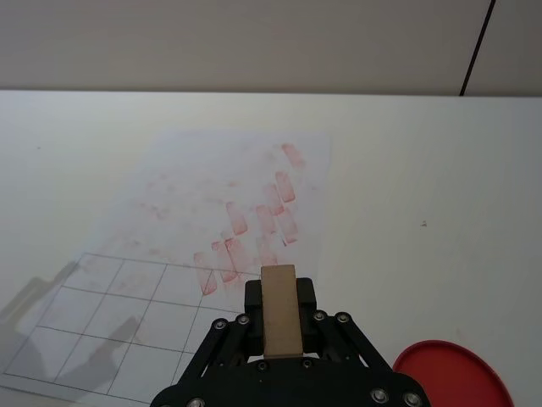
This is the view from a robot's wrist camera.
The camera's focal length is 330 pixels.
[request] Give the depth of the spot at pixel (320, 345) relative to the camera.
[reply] about 14.3 cm
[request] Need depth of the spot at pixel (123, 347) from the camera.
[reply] about 24.2 cm
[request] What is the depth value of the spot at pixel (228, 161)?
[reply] about 35.6 cm
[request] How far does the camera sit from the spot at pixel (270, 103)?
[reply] about 42.0 cm
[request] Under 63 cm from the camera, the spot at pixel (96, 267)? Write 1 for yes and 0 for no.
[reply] 1
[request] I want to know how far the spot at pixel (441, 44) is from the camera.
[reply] about 35.6 cm
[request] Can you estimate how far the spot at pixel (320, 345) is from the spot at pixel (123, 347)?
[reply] about 16.8 cm
